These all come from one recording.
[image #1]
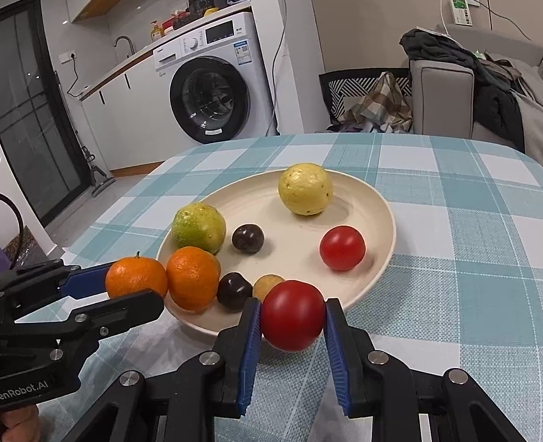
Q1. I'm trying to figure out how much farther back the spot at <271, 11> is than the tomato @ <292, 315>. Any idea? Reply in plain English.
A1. Behind the tomato @ <292, 315>, at a greater camera distance, sits the spot at <271, 11>, by 78.6 cm.

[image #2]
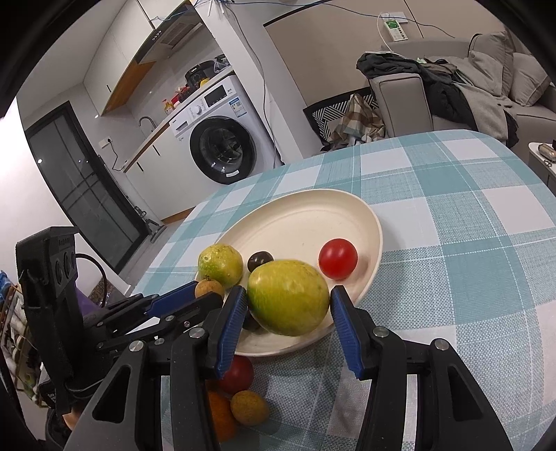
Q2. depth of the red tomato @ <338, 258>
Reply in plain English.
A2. The red tomato @ <338, 258> has a depth from the camera of 15.4 cm.

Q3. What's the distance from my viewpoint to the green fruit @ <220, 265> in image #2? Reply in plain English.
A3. The camera is separated from the green fruit @ <220, 265> in image #2 by 19.4 cm.

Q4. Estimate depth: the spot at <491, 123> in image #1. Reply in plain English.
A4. The spot at <491, 123> in image #1 appears at a camera distance of 60.9 cm.

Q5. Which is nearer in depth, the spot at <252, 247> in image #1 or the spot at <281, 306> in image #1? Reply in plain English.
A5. When the spot at <252, 247> in image #1 and the spot at <281, 306> in image #1 are compared by distance to the camera, the closer is the spot at <281, 306> in image #1.

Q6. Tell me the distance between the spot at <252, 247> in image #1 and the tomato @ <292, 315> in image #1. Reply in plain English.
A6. The Euclidean distance from the spot at <252, 247> in image #1 to the tomato @ <292, 315> in image #1 measures 11.8 cm.

